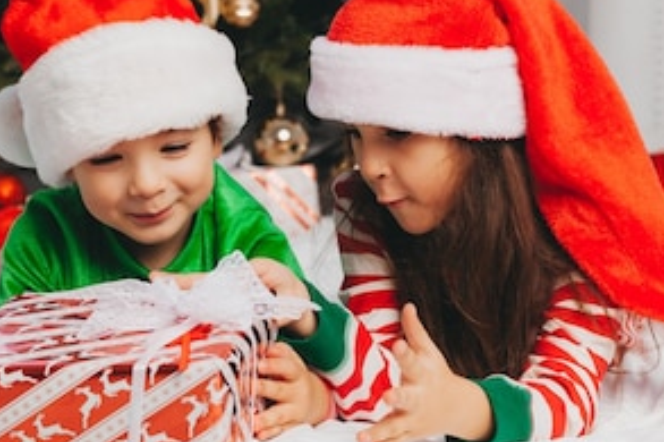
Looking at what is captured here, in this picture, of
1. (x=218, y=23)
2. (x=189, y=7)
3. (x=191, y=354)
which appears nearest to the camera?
(x=191, y=354)

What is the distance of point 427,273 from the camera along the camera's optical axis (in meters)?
1.60

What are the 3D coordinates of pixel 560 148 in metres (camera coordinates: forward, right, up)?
(1.49, 0.19, 0.06)

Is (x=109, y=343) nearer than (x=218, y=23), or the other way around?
(x=109, y=343)

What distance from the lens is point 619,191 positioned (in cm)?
151

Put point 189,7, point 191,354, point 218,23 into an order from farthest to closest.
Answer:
point 218,23, point 189,7, point 191,354

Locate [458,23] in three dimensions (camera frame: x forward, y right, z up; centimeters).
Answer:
(149, 10, 16)

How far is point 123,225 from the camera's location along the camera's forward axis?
63.0 inches

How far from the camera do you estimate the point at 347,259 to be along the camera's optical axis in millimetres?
1644

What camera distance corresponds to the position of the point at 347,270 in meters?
1.65

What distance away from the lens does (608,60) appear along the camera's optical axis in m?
3.30

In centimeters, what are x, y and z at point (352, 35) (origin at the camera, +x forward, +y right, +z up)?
(151, 2, 15)

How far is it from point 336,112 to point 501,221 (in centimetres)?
17

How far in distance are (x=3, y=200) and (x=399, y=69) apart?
53.8 inches

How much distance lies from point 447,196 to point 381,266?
0.12m

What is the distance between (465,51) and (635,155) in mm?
180

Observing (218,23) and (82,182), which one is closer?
(82,182)

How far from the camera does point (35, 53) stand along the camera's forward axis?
1575 mm

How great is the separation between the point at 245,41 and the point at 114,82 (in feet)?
4.51

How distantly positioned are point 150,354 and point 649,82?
2108mm

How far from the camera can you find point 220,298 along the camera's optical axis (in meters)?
1.42

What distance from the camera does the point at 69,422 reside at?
1.38 m

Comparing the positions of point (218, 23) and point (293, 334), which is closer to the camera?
point (293, 334)
